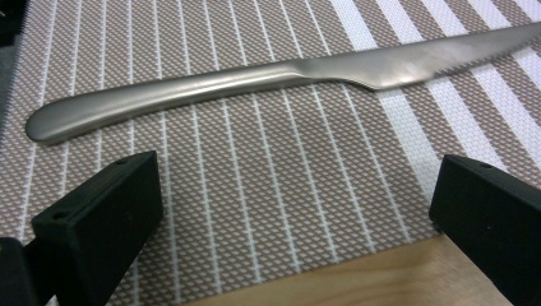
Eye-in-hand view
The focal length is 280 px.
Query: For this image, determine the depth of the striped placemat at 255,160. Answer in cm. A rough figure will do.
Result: 10
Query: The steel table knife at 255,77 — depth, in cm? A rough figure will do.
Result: 11
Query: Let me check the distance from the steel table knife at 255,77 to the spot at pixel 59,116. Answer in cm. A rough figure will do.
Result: 8
